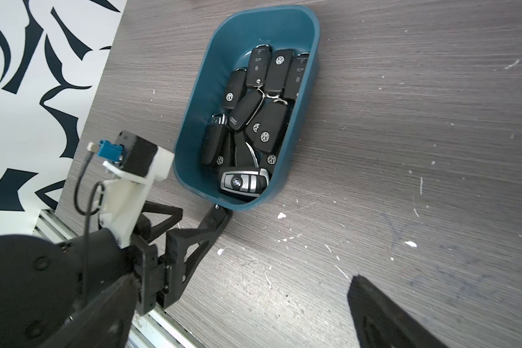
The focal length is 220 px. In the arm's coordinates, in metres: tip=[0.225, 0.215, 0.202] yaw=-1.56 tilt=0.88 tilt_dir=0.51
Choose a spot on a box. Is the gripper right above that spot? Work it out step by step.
Box: at (216, 50)
Spot straight below the gripper: (333, 251)
Offset right in the image ~ -0.132 m
Offset up in the image ~ 0.261 m
Image right, in the arm's axes = (cos(yaw), sin(yaw)) = (cos(-1.56), sin(-1.56)) = (0.011, -1.000)
Image up, in the arm's axes = (-sin(yaw), cos(yaw)) = (1.000, 0.011)
Move = offset right * image right + offset up * image up = -0.132 * (0.011, -1.000) + 0.261 * (1.000, 0.011) = (0.260, 0.135) m
Target = tip + move = (0.225, 0.215) + (0.260, 0.135) = (0.485, 0.350) m
Length of the move = sqrt(0.260**2 + 0.135**2) = 0.293 m
Lined up (within 0.02 m)? 0.293 >= 0.02, so no
